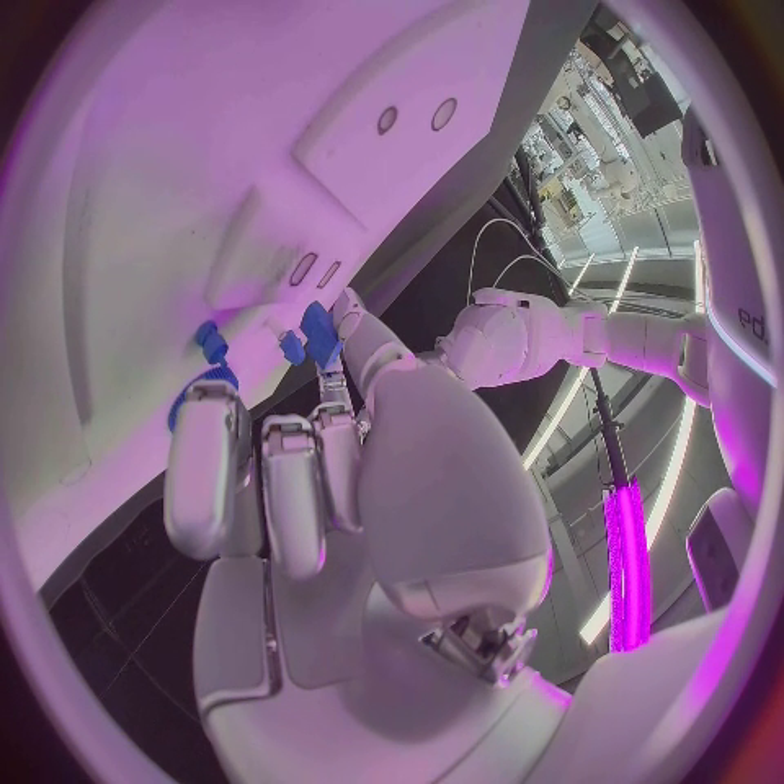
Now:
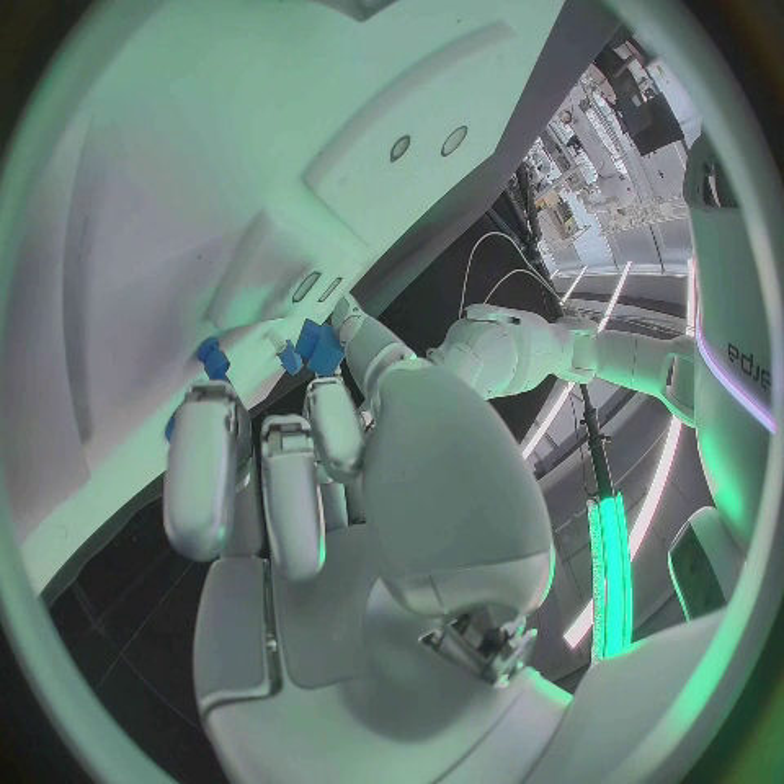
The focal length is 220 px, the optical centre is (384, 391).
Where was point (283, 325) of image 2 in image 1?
[282, 312]
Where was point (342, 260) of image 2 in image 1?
[339, 243]
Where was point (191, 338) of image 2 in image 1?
[190, 320]
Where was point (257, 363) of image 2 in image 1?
[258, 352]
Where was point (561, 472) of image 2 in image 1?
[574, 465]
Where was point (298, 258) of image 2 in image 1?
[292, 238]
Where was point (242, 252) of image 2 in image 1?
[235, 228]
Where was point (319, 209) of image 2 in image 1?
[311, 186]
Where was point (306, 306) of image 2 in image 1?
[305, 291]
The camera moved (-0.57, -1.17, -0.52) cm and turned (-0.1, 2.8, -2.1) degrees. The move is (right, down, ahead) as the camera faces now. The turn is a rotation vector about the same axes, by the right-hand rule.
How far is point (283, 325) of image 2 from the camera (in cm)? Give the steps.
Same point in image 1: (282, 312)
Lens distortion: too large to triangulate
Depth by eye ≈ 17.1 cm
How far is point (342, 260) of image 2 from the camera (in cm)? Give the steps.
Same point in image 1: (339, 243)
Lens distortion: too large to triangulate
Depth by eye ≈ 14.7 cm
